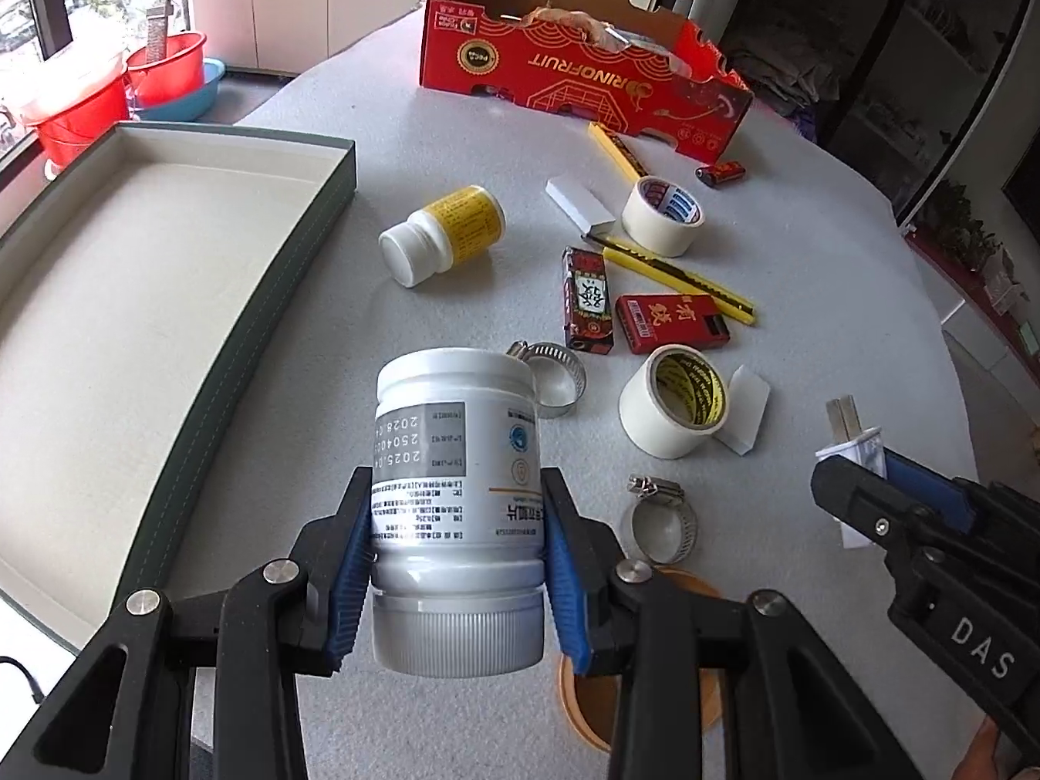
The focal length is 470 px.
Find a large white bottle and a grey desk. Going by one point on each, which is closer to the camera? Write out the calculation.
Large white bottle: at (457, 501), depth ≈ 8.8 cm
Grey desk: at (329, 331), depth ≈ 22.6 cm
Comparison: 8.8 < 22.6
Closer: large white bottle
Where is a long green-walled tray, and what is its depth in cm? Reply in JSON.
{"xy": [133, 312], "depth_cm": 21.0}
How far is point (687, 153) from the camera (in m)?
0.375
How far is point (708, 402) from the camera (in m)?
0.210
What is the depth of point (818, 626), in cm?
16.8
